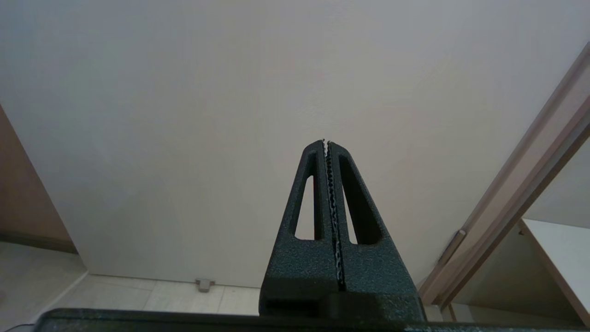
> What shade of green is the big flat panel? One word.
White
> I'd like the distance from the camera to pixel (88, 278). A rough figure will do.
~0.80 metres
> Is the separation between the small doorstop at (202, 284) and the camera under 1 metre?
yes
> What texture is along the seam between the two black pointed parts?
Small jagged ridges
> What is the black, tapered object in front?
It is a gripper with its two fingers closed together.
